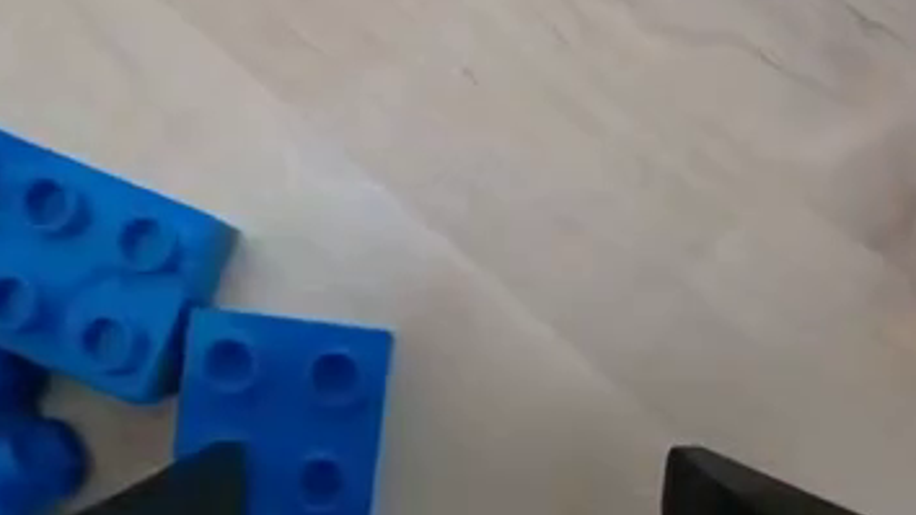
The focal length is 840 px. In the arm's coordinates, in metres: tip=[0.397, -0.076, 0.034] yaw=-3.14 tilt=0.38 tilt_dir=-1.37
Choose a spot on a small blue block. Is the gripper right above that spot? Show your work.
Small blue block: at (296, 503)
Spot straight below the gripper: (470, 433)
Error right in the image ≈ -0.027 m
Error up in the image ≈ -0.008 m
Image right, in the arm's axes = (cos(yaw), sin(yaw)) = (cos(-3.14), sin(-3.14)) = (-1.000, -0.002)
Image up, in the arm's axes = (-sin(yaw), cos(yaw)) = (0.002, -1.000)
Move = error right × image right + error up × image up = -0.027 × (-1.000, -0.002) + (-0.008) × (0.002, -1.000) = (0.027, 0.008) m
New position = tip + move = (0.397, -0.076) + (0.027, 0.008) = (0.424, -0.068) m
Length of the move = √(0.027² + 0.008²) = 0.028 m
Lined up (within 0.02 m)? 0.028 ≥ 0.02, so no
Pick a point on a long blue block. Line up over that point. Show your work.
Long blue block: at (14, 260)
Spot straight below the gripper: (470, 433)
Error right in the image ≈ -0.073 m
Error up in the image ≈ 0.029 m
Image right, in the arm's axes = (cos(yaw), sin(yaw)) = (cos(-3.14), sin(-3.14)) = (-1.000, -0.002)
Image up, in the arm's axes = (-sin(yaw), cos(yaw)) = (0.002, -1.000)
Move = error right × image right + error up × image up = -0.073 × (-1.000, -0.002) + 0.029 × (0.002, -1.000) = (0.073, -0.029) m
New position = tip + move = (0.397, -0.076) + (0.073, -0.029) = (0.470, -0.105) m
Length of the move = √(0.073² + (-0.029)²) = 0.079 m
Already lined up (within 0.02 m)? 0.079 ≥ 0.02, so no
